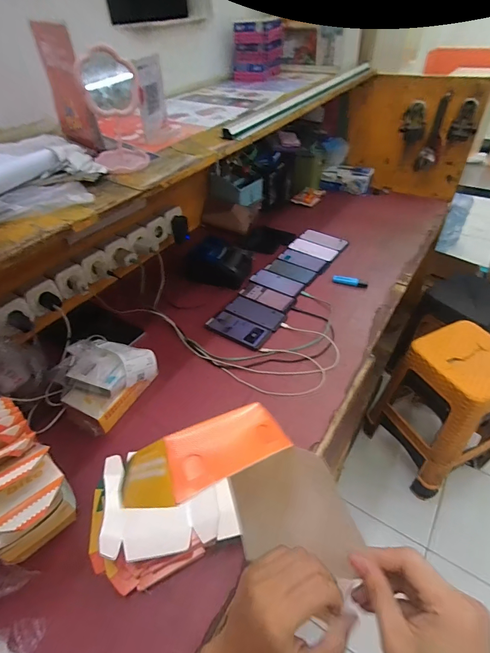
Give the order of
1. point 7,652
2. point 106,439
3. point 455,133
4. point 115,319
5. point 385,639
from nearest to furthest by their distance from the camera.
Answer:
point 385,639 < point 7,652 < point 106,439 < point 115,319 < point 455,133

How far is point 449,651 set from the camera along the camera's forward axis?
20.5 cm

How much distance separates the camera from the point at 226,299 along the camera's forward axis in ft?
3.412

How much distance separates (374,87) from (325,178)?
0.377 metres

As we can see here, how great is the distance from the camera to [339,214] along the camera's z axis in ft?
4.823

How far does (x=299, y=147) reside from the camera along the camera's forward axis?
150.5cm

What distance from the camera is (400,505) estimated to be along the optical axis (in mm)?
1399

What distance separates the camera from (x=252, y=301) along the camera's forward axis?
1037 mm

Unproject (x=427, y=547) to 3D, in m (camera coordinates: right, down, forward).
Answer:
(0.667, 0.808, 1.286)

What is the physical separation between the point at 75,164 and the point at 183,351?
46.5 centimetres

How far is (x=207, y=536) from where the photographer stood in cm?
56.9

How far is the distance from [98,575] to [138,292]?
69.0cm

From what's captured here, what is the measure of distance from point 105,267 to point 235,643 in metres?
0.967

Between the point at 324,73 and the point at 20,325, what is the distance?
54.88 inches

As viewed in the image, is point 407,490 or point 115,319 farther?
point 407,490

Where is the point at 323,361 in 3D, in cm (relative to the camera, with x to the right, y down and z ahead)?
(19.0, 8.5, 85.2)

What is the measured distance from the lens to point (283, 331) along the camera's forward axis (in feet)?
3.074

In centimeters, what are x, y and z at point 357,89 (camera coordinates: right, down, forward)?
(45.6, -95.7, 142.1)

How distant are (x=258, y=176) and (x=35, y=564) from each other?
4.507ft

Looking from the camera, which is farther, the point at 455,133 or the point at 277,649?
the point at 455,133

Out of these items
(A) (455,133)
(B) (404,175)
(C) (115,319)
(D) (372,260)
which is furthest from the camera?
(B) (404,175)

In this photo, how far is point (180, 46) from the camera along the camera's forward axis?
3.674 feet

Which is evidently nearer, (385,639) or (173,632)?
(385,639)
